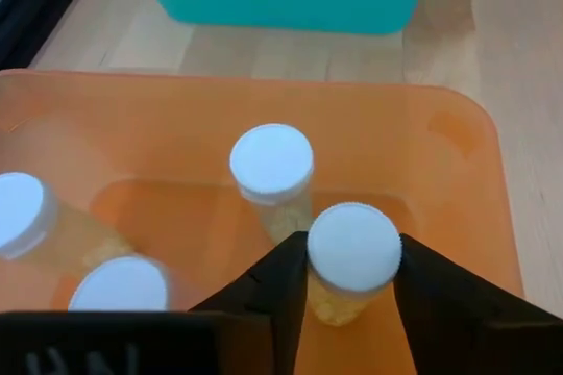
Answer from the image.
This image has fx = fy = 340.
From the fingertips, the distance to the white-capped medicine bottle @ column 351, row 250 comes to 2.0 cm.
